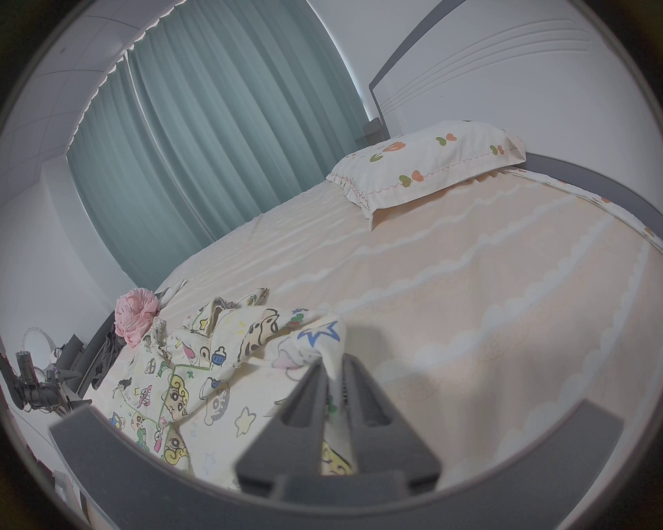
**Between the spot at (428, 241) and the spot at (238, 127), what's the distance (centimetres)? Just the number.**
154.1

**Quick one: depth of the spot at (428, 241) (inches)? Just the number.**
7.9

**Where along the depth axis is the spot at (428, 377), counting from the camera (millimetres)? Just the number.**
94

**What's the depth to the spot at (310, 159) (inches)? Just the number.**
49.1

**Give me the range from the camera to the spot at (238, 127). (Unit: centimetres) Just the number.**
104.0

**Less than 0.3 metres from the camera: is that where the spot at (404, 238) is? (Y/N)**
Y

